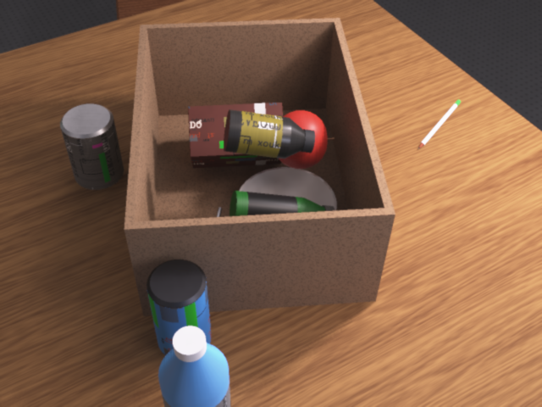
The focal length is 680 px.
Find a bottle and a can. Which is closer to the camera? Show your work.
Bottle: at (265, 135), depth ≈ 84.8 cm
Can: at (92, 146), depth ≈ 94.1 cm
Comparison: 84.8 < 94.1
Closer to the camera: bottle
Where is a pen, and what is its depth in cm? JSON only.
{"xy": [439, 124], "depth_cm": 111.3}
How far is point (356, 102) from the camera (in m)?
0.890
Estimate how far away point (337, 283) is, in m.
0.845
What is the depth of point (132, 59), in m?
1.232
